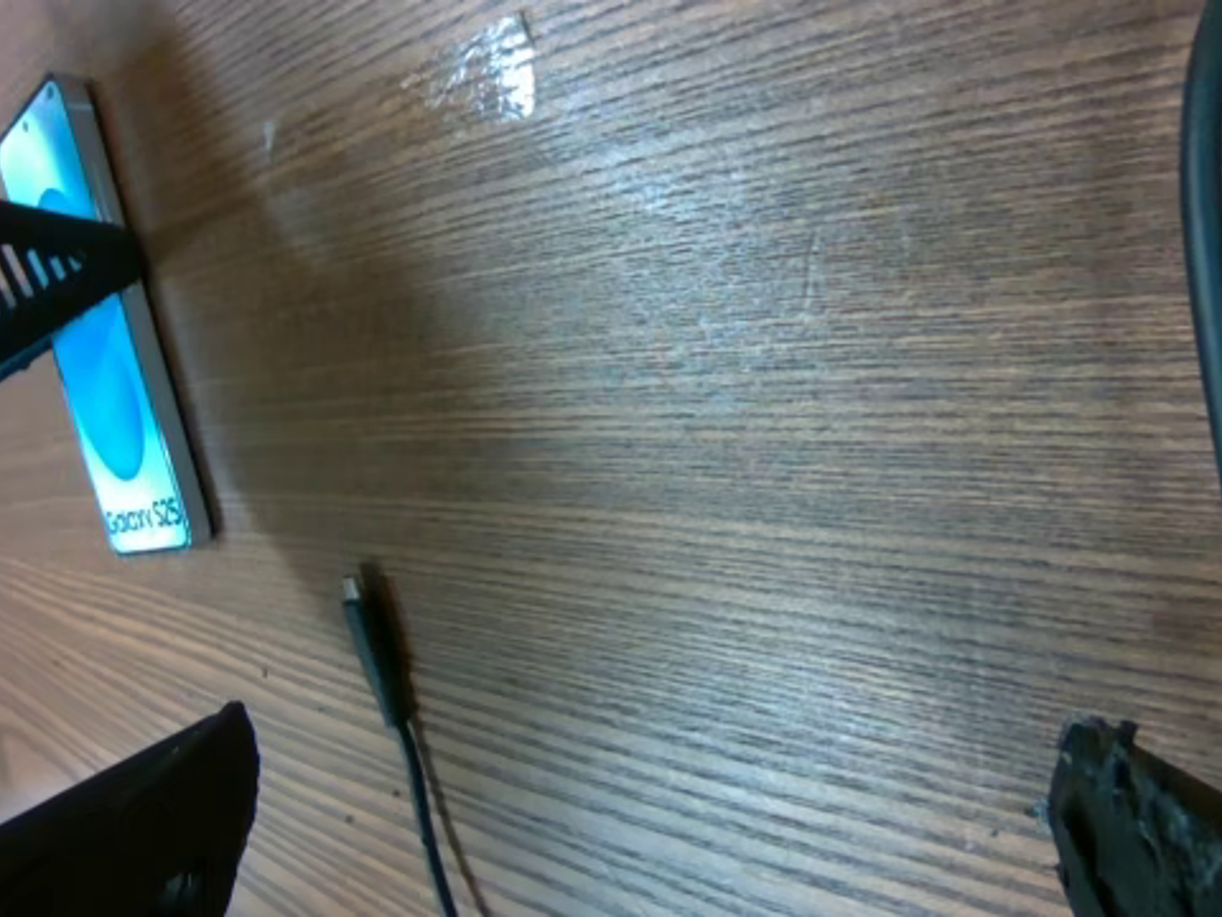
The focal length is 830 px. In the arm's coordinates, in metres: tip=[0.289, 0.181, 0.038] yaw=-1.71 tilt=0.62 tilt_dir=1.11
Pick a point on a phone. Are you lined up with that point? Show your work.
Phone: pixel (49, 149)
Going straight down, the gripper lands at: (831, 610)
Error right in the image ≈ -0.255 m
Error up in the image ≈ 0.086 m
Image right, in the arm's axes = (cos(yaw), sin(yaw)) = (cos(-1.71), sin(-1.71)) = (-0.139, -0.990)
Image up, in the arm's axes = (-sin(yaw), cos(yaw)) = (0.990, -0.139)
Move = error right × image right + error up × image up = -0.255 × (-0.139, -0.990) + 0.086 × (0.990, -0.139) = (0.121, 0.240) m
Target = tip + move = (0.289, 0.181) + (0.121, 0.240) = (0.410, 0.421) m
Length of the move = √(0.121² + 0.240²) = 0.269 m
Lined up (within 0.02 m)? 0.269 ≥ 0.02, so no
